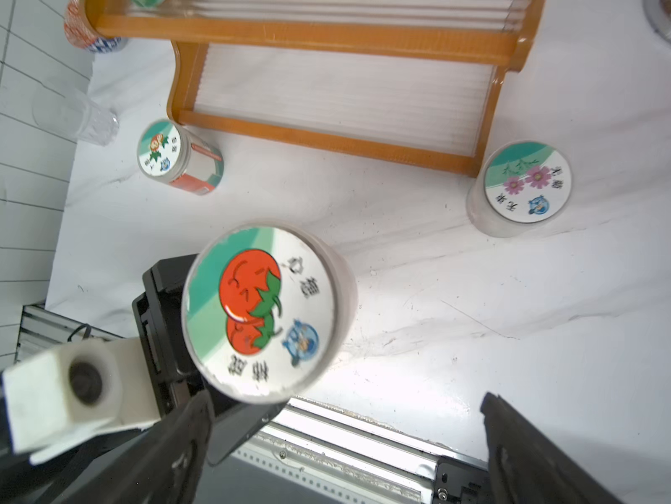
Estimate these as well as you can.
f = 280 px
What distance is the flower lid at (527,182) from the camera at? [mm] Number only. 270
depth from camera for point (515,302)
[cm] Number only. 34.0
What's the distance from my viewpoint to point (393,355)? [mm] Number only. 377
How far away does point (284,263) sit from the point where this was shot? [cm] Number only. 13.7
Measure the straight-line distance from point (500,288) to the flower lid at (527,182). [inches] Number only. 5.2
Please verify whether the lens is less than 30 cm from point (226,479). no
